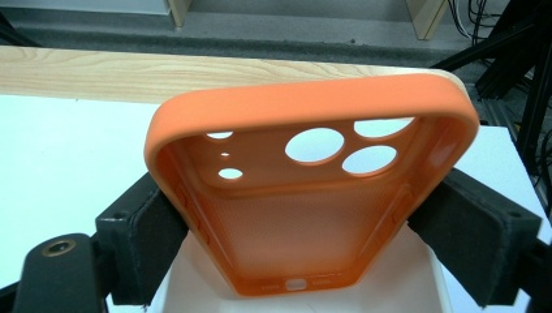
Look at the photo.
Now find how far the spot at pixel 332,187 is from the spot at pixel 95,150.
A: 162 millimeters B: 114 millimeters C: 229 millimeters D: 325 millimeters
C
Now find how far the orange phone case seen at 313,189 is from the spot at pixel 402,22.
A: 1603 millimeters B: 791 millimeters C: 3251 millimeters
A
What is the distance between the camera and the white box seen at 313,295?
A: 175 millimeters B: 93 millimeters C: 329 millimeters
A
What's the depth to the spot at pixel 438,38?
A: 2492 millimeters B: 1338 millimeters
B
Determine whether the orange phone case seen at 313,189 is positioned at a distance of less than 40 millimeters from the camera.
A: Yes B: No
B
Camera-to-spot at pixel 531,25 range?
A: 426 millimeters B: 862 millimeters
B
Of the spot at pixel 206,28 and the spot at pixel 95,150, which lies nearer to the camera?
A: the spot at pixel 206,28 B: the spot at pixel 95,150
B
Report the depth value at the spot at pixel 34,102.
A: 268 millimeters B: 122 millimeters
A
